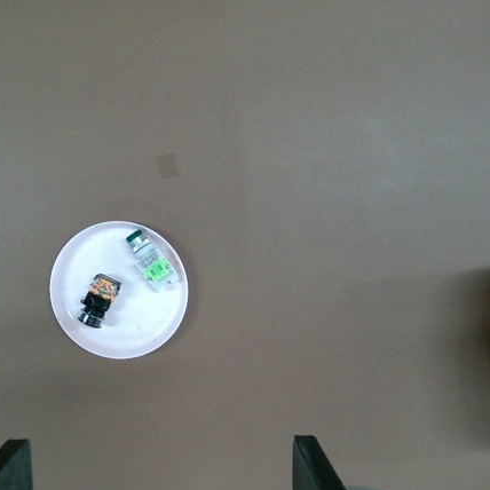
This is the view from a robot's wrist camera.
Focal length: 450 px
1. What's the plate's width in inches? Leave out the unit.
7.3
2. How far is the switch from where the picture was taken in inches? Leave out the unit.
22.8
